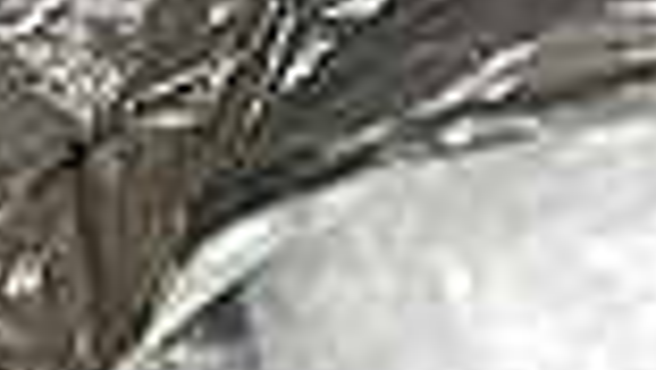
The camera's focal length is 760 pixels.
> So how far is the surface at <121, 121> from the surface at <88, 248> in mm? Number only.
24
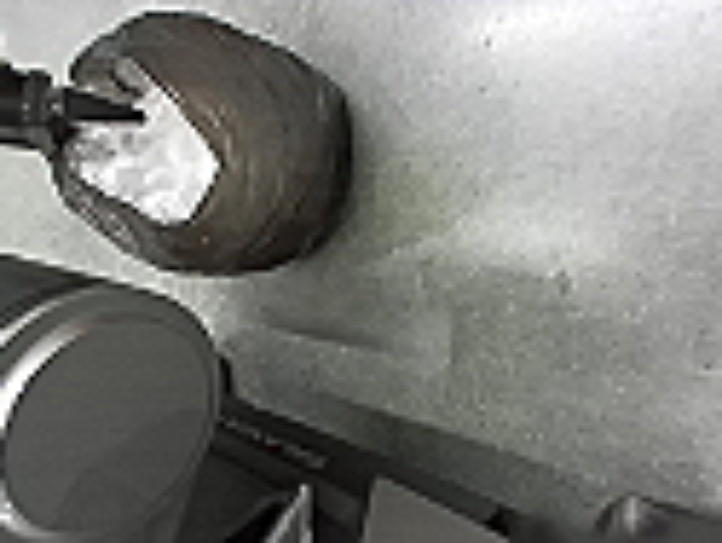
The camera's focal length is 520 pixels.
> So how far is the surface at <2, 361> from the dark trash bag seen at <280, 147> in mm? Number only.
292
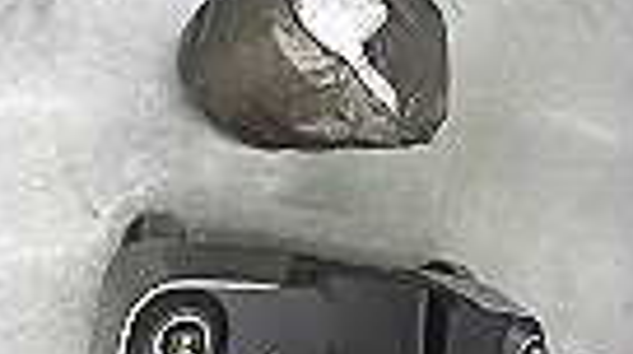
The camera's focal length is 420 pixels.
> So how far is the floor seen at <602, 202> from the trash bag seen at <253, 76> in mm? Number only.
1193
